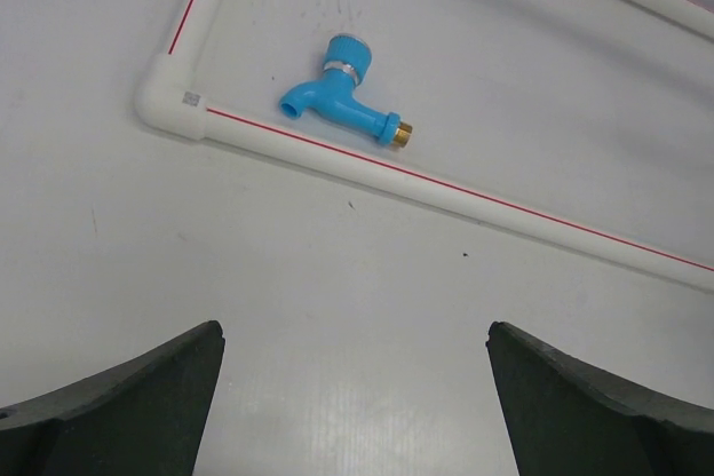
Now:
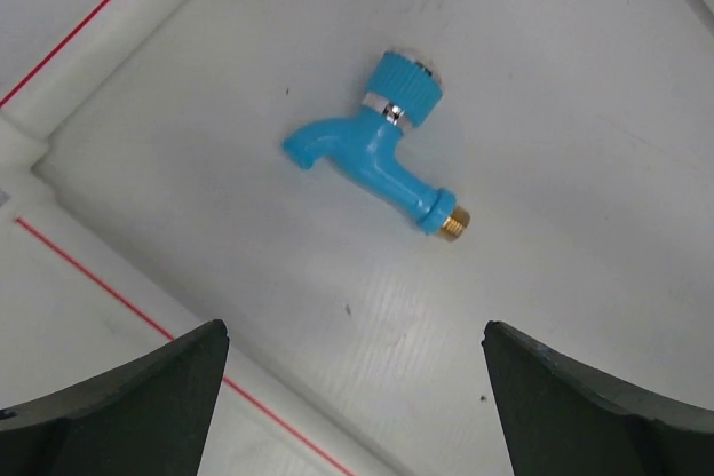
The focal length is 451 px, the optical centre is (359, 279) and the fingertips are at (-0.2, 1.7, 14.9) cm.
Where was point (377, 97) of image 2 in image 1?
[334, 63]
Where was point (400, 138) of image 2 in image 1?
[354, 88]
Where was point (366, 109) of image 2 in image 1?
[329, 70]
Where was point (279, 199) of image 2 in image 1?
[283, 140]
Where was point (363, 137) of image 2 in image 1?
[331, 89]
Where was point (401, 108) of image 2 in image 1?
[351, 65]
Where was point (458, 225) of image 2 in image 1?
[405, 133]
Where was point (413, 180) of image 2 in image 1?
[369, 109]
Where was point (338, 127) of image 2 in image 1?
[313, 85]
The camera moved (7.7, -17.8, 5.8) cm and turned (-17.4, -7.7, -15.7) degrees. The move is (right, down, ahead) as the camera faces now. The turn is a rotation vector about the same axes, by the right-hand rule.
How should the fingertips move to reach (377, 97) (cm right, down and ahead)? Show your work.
Match in image 1: (334, 63)
Lens distortion: small
With the camera's turn undone = (334, 63) rotated by (17.4, 7.7, 15.7) degrees = (492, -133)
Shift in y = -133 - 97 = -230 px
Pixels from centre = -133 - 279 = -412 px
Depth = (focal length * move down - pixels from centre * move ahead) / shift = (451 * (-17.8) - (-412) * 5.8) / (-230) = (-8027.8 - (-2389.6)) / (-230) = -5638.2 / (-230) = 24.5 cm
Right of the camera = (x - centre x) * depth / focal length = (377 - 359) * 24.5 / 451 = 1.0 cm
Down from the camera = (y - centre y) * depth / focal length = (97 - 279) * 24.5 / 451 = -9.9 cm
Offset = (right, down, depth) - fingertips = (1.0, -9.9, 24.5) - (-0.2, 1.7, 14.9) = (1.2, -11.6, 9.6) cm
Would closing now pinch that exact spot? no
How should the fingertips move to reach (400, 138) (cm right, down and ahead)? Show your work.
Match in image 1: (354, 88)
Lens distortion: small
With the camera's turn undone = (354, 88) rotated by (17.4, 7.7, 15.7) degrees = (506, -91)
Shift in y = -91 - 138 = -229 px
Pixels from centre = -91 - 279 = -370 px
Depth = (focal length * move down - pixels from centre * move ahead) / shift = (451 * (-17.8) - (-370) * 5.8) / (-229) = (-8027.8 - (-2146)) / (-229) = -5881.8 / (-229) = 25.7 cm
Right of the camera = (x - centre x) * depth / focal length = (400 - 359) * 25.7 / 451 = 2.3 cm
Down from the camera = (y - centre y) * depth / focal length = (138 - 279) * 25.7 / 451 = -8.0 cm
Offset = (right, down, depth) - fingertips = (2.3, -8.0, 25.7) - (-0.2, 1.7, 14.9) = (2.5, -9.7, 10.8) cm
Would closing now pinch that exact spot? no
